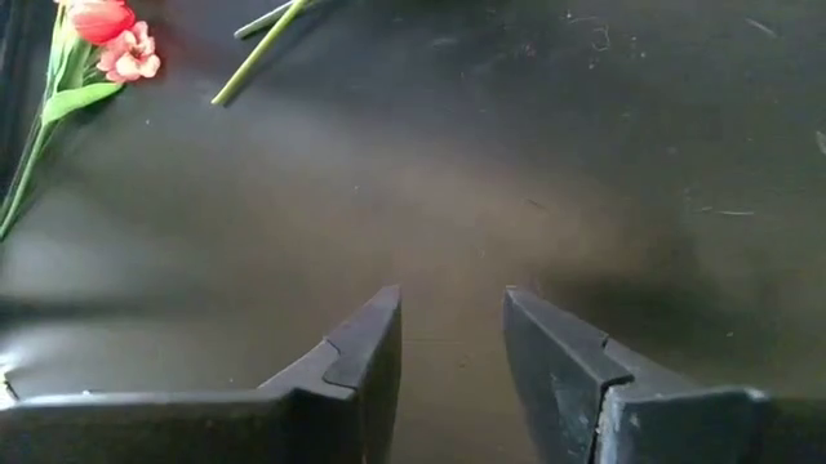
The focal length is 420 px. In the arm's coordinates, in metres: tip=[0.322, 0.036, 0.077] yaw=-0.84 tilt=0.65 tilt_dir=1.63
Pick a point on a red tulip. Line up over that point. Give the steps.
Red tulip: at (101, 18)
Going straight down, the gripper lands at: (542, 280)
Error right in the picture: about -0.317 m
Error up in the picture: about 0.185 m
Picture right, in the arm's axes = (cos(yaw), sin(yaw)) = (cos(-0.84), sin(-0.84)) = (0.667, -0.745)
Picture up, in the arm's axes = (-sin(yaw), cos(yaw)) = (0.745, 0.667)
Move = error right * picture right + error up * picture up = -0.317 * (0.667, -0.745) + 0.185 * (0.745, 0.667) = (-0.074, 0.360) m
Target = tip + move = (0.322, 0.036) + (-0.074, 0.360) = (0.248, 0.396) m
Length of the move = sqrt((-0.074)^2 + 0.360^2) = 0.368 m
Lined up before moving (within 0.02 m)? 0.368 >= 0.02, so no
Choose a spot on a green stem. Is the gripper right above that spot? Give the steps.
Green stem: at (265, 45)
Going straight down, the gripper lands at: (542, 280)
Error right in the picture: about -0.173 m
Error up in the picture: about 0.142 m
Picture right, in the arm's axes = (cos(yaw), sin(yaw)) = (cos(-0.84), sin(-0.84)) = (0.667, -0.745)
Picture up, in the arm's axes = (-sin(yaw), cos(yaw)) = (0.745, 0.667)
Move = error right * picture right + error up * picture up = -0.173 * (0.667, -0.745) + 0.142 * (0.745, 0.667) = (-0.010, 0.224) m
Target = tip + move = (0.322, 0.036) + (-0.010, 0.224) = (0.312, 0.260) m
Length of the move = sqrt((-0.010)^2 + 0.224^2) = 0.224 m
Lined up (within 0.02 m)? 0.224 >= 0.02, so no
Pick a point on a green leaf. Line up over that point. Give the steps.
Green leaf: at (75, 98)
Going straight down, the gripper lands at: (542, 280)
Error right in the picture: about -0.384 m
Error up in the picture: about 0.138 m
Picture right, in the arm's axes = (cos(yaw), sin(yaw)) = (cos(-0.84), sin(-0.84)) = (0.667, -0.745)
Picture up, in the arm's axes = (-sin(yaw), cos(yaw)) = (0.745, 0.667)
Move = error right * picture right + error up * picture up = -0.384 * (0.667, -0.745) + 0.138 * (0.745, 0.667) = (-0.153, 0.378) m
Target = tip + move = (0.322, 0.036) + (-0.153, 0.378) = (0.169, 0.414) m
Length of the move = sqrt((-0.153)^2 + 0.378^2) = 0.408 m
Lined up before moving (within 0.02 m)? 0.408 >= 0.02, so no
